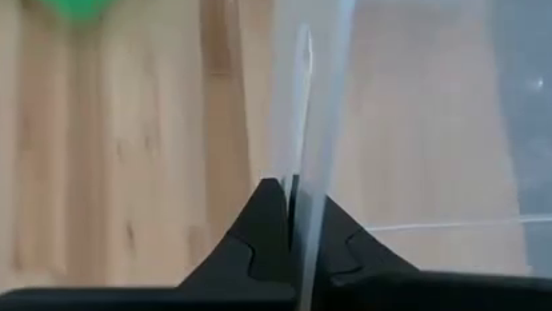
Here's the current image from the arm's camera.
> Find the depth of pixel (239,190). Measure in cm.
Pixel (239,190) sits about 44.2 cm away.
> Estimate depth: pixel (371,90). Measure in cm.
31.0 cm or so.
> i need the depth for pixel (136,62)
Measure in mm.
428 mm, roughly.
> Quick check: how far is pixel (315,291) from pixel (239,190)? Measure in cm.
I'd say 37.3 cm.
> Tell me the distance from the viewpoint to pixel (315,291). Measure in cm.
About 7.2 cm from the camera.
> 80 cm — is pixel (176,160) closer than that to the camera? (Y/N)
Y
